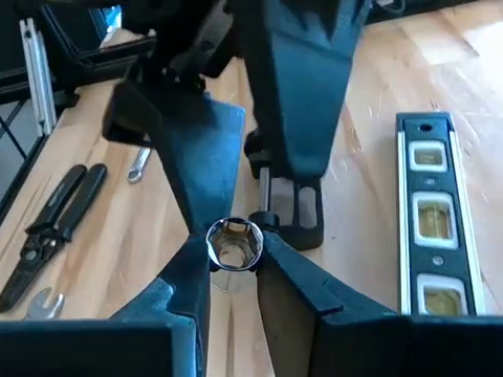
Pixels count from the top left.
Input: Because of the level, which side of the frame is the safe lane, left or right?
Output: left
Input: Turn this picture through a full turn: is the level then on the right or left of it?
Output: right
